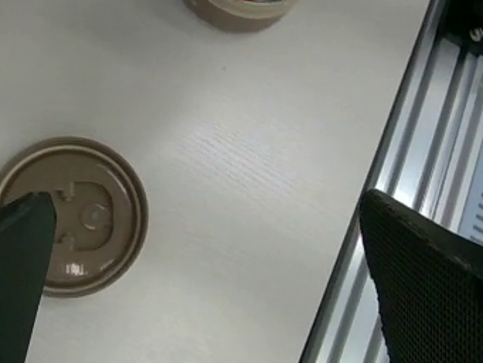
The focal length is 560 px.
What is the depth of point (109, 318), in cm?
40.4
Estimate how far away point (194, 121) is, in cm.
45.8
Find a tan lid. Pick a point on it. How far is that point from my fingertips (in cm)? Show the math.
Where the fingertips would meet: at (201, 205), depth ≈ 14.9 cm
Tan lid: at (95, 189), depth ≈ 41.9 cm
Forward = object depth - fingertip depth = 41.9 - 14.9 = 27.0 cm
Right of the fingertips ≈ -7.9 cm
Down from the fingertips ≈ 2.3 cm
Distance = √(forward² + right² + down²) = √(27.0² + (-7.9)² + 2.3²) = 28.2 cm
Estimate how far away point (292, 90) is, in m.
0.489
